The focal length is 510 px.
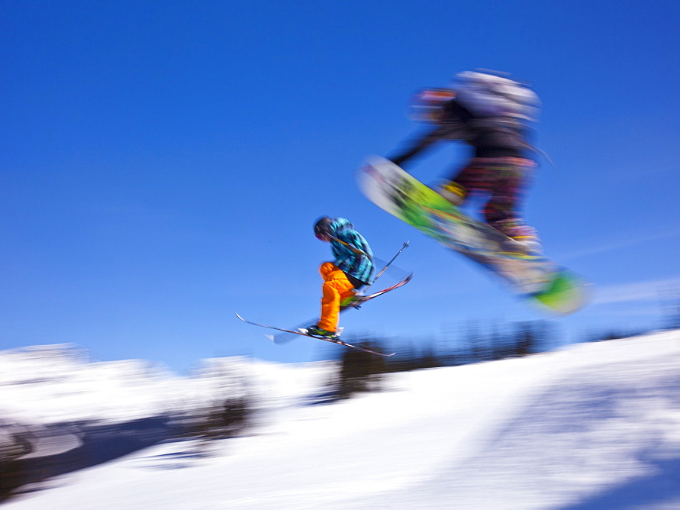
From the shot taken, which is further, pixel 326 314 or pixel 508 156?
pixel 326 314

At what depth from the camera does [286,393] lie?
887cm

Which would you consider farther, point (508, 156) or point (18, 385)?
point (18, 385)

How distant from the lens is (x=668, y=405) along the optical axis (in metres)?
3.50

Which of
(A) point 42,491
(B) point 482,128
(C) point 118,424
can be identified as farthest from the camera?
(C) point 118,424

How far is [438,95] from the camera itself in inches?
143

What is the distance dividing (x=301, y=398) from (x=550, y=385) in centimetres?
462

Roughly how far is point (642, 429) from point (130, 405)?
32.4ft

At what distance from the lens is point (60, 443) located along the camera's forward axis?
27.8 feet

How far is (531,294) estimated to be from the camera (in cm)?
402

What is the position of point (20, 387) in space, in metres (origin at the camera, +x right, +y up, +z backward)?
(-6.60, -2.73, -10.57)

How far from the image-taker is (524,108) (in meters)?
3.73

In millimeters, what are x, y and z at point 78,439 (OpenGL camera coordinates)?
(-4497, -3176, -8819)

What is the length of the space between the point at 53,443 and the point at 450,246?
7.65 m

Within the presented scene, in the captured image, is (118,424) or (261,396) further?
(118,424)

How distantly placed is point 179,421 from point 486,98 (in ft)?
22.8

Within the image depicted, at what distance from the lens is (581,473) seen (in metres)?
2.98

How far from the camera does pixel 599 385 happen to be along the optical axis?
4.22 metres

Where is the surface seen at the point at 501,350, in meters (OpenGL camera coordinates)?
(3.08, -1.81, -9.74)

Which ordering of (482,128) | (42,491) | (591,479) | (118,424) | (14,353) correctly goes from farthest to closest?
(14,353), (118,424), (42,491), (482,128), (591,479)

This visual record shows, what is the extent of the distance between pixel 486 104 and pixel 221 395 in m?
6.22

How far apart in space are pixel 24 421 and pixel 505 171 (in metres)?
8.91

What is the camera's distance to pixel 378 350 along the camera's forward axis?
9196mm
